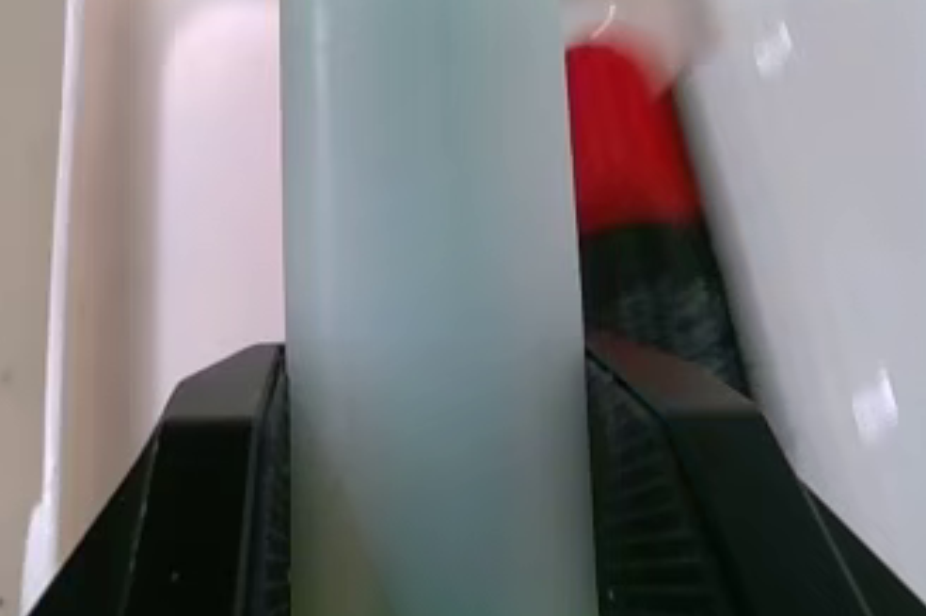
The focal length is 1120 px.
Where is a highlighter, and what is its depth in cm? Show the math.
Position in the image: (427, 436)
Endpoints: (291, 399), (585, 386)
Span in the image = √((585 − 291)² + (399 − 386)²) = 294 px
Actual span ≈ 2.3 cm
Depth = focal length × actual span ÷ span in the image = 1120 × 2.3 ÷ 294 = 8.8 cm
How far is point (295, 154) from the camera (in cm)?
9.7
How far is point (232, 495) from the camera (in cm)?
7.0
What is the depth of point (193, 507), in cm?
7.0
